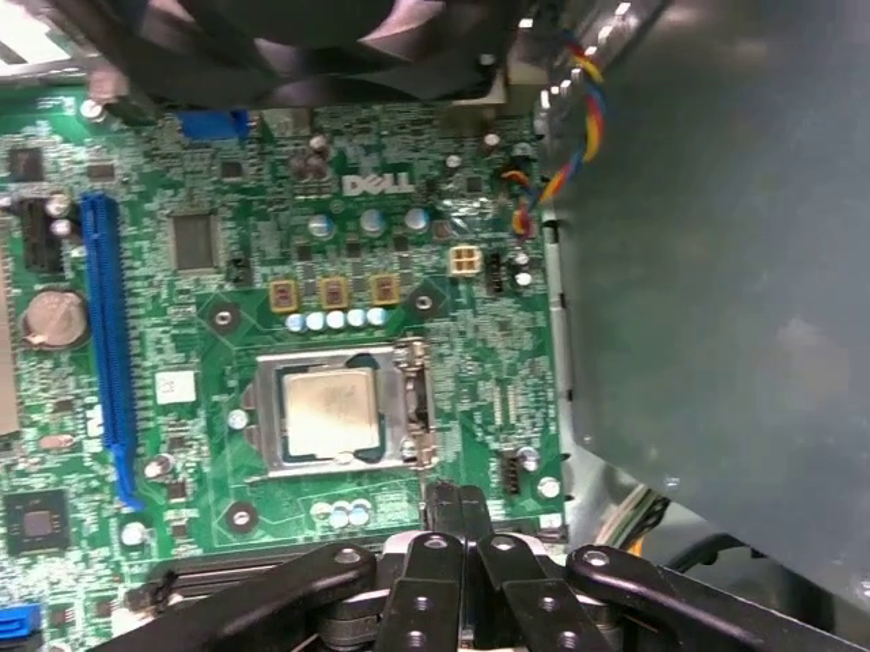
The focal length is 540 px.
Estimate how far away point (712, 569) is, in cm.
23.1
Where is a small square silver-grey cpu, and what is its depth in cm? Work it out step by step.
Location: (326, 412)
Opposite edges: (284, 417), (376, 409)
Apparent size = √((376 − 284)² + (417 − 409)²) = 92 px
Real size ≈ 3.4 cm
Depth = focal length × real size / apparent size = 540 × 3.4 / 92 = 20.0 cm
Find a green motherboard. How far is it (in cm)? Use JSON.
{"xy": [205, 292], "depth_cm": 20.0}
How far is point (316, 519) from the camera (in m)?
0.205
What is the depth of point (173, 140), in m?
0.198
